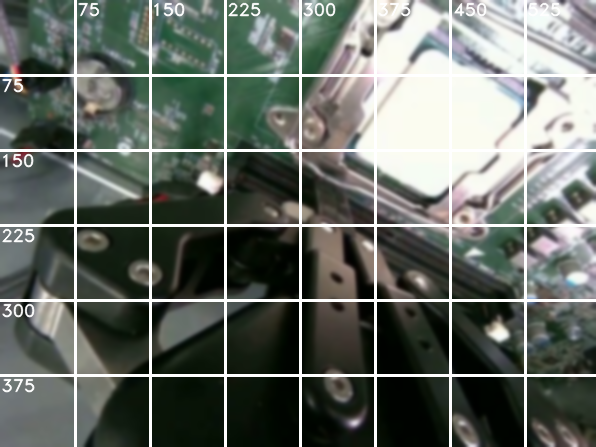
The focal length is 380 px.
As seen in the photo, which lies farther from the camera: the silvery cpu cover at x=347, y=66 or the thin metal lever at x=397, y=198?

thin metal lever

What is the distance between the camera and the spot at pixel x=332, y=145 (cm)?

13.7

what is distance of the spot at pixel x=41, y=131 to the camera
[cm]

14.6

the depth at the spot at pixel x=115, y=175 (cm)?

16.9

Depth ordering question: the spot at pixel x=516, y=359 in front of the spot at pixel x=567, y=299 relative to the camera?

No.

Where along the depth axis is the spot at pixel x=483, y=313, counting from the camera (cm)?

17.7

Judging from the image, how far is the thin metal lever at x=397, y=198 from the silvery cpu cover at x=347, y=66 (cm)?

5.5

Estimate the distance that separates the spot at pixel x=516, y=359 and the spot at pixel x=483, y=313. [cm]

5.4

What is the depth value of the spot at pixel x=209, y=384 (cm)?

6.1

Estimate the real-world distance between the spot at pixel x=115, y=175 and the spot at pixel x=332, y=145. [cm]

10.1

